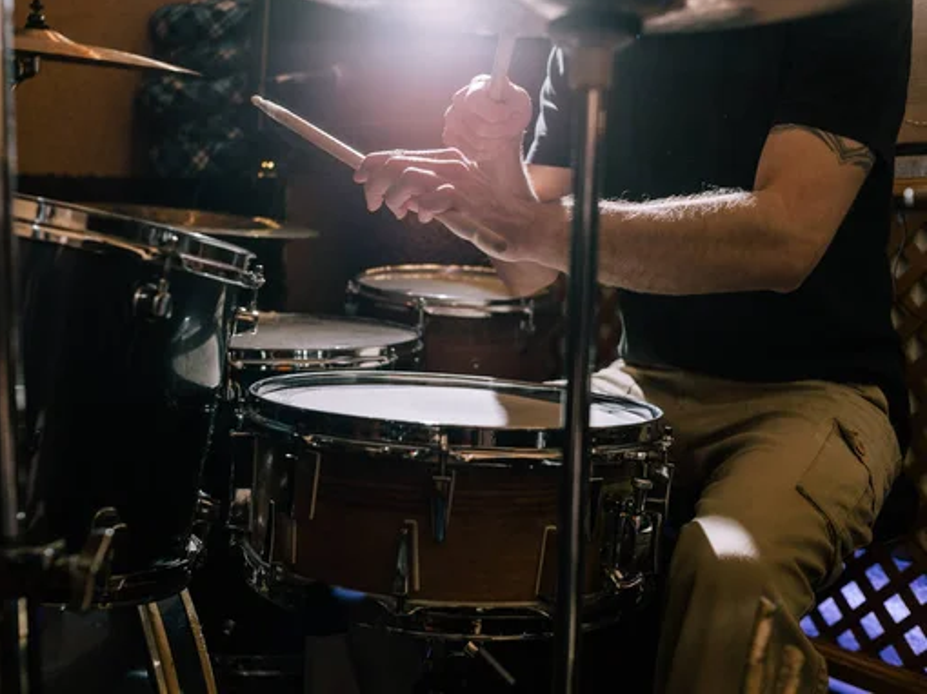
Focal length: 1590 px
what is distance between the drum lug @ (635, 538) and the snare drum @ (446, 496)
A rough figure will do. Roughly 19 cm in a straight line.
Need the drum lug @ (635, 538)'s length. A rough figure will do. That's around 10 cm.
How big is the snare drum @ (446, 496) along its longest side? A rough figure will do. Roughly 35 cm.
